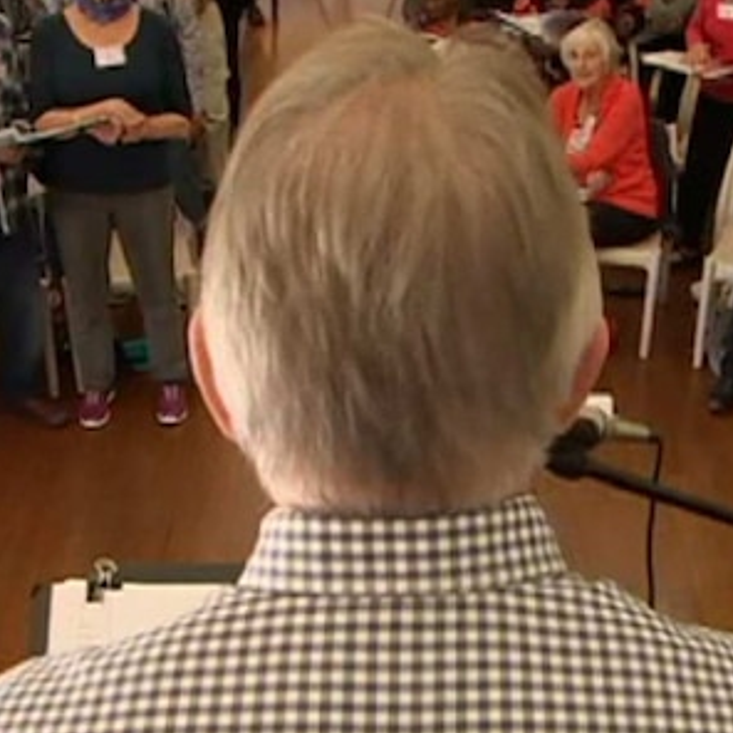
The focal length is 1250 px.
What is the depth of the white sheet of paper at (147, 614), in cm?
170.9
